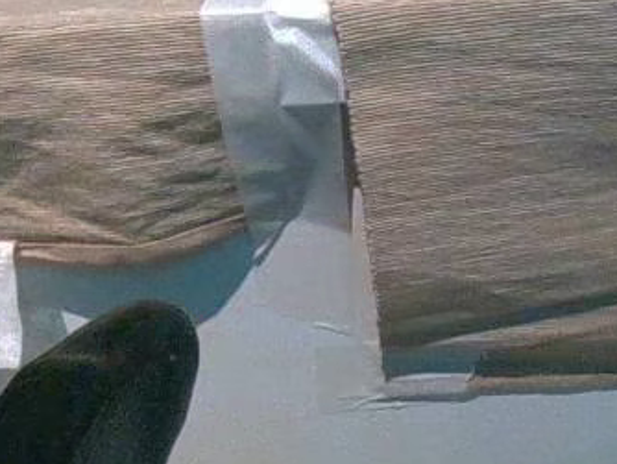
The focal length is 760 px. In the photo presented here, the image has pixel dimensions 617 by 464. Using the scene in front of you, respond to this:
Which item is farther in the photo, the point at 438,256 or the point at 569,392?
the point at 569,392

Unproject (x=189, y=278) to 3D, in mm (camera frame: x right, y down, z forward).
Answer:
(-51, 20, 330)

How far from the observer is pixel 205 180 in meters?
0.294

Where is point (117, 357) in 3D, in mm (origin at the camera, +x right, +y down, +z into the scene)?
(-21, 14, 82)

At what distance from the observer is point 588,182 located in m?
0.281

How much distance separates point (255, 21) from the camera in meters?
0.267

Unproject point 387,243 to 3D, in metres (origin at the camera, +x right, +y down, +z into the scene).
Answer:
(0.032, 0.004, 0.297)

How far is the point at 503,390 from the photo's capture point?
35.2 cm

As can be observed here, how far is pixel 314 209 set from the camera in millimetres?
310

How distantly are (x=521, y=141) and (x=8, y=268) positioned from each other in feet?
0.688

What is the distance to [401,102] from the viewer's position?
272 millimetres

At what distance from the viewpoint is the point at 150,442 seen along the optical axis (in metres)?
0.087

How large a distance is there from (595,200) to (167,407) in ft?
0.767

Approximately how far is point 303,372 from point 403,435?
0.066m

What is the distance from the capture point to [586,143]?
273mm

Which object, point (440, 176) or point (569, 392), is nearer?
point (440, 176)

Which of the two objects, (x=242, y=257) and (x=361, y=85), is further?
(x=242, y=257)

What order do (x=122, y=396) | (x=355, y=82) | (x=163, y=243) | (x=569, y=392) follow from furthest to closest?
(x=569, y=392) → (x=163, y=243) → (x=355, y=82) → (x=122, y=396)

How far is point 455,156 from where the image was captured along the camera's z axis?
0.917ft

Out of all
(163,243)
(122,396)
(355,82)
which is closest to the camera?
(122,396)

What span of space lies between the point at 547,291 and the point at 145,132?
0.571 feet

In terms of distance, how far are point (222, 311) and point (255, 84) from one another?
0.113 meters

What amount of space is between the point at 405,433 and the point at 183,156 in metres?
0.186
